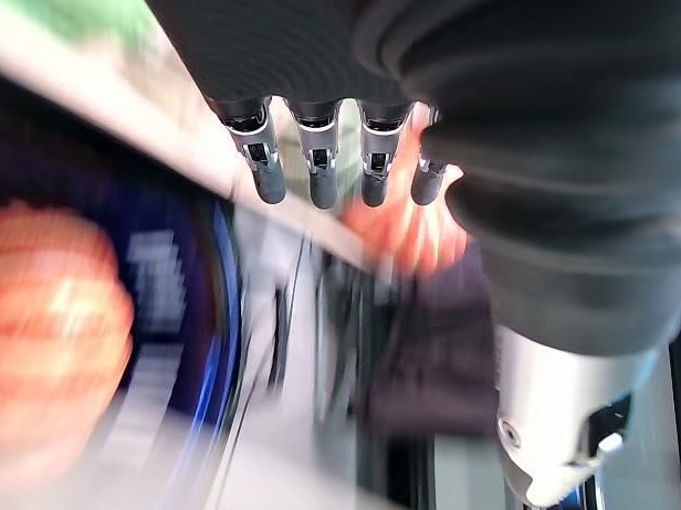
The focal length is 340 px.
> What's the depth of point (117, 45) in this frame? No need to be exact. Reply in plain English.
0.21 meters, roughly.
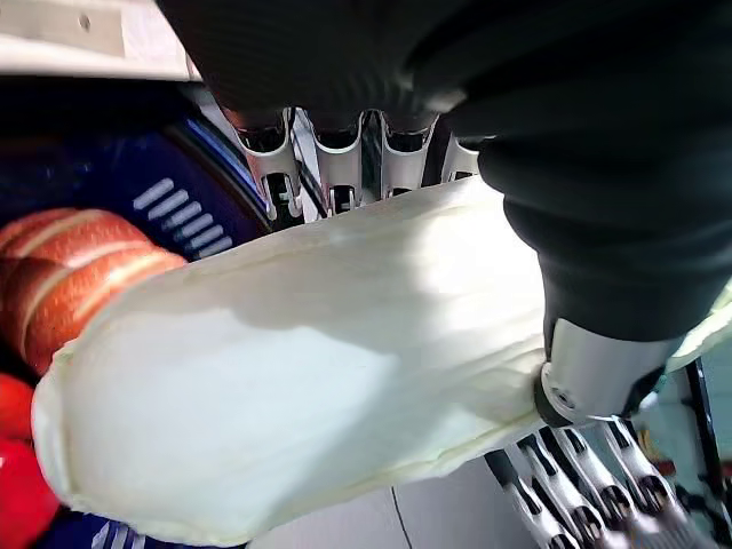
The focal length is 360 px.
> What's the depth of point (54, 332) in this frame? No need to be exact. Reply in plain English.
0.25 meters, roughly.
